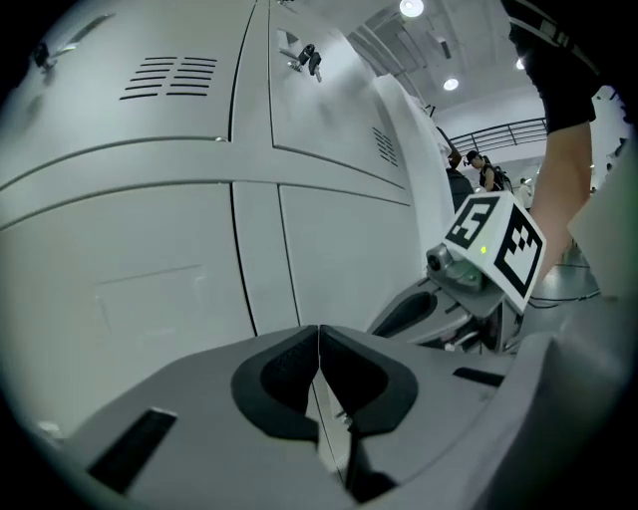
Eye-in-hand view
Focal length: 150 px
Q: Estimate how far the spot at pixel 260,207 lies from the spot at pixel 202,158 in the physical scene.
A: 5.0 cm
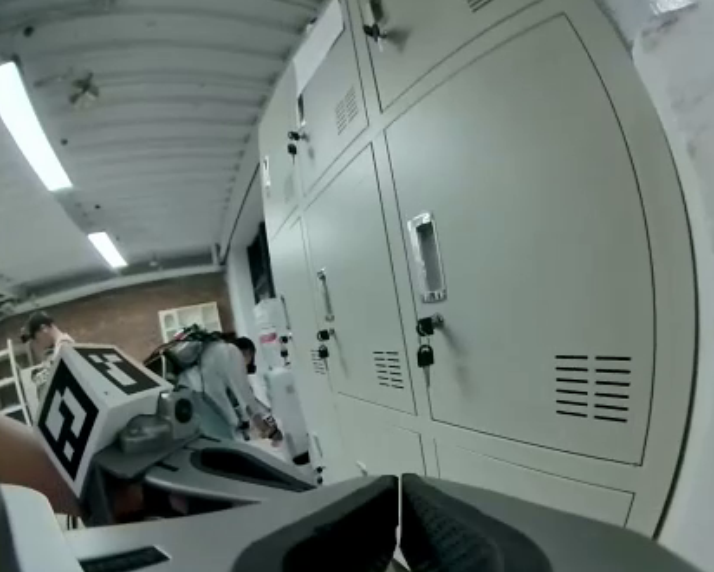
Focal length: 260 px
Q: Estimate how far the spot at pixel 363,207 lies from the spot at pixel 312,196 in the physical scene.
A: 19.9 cm
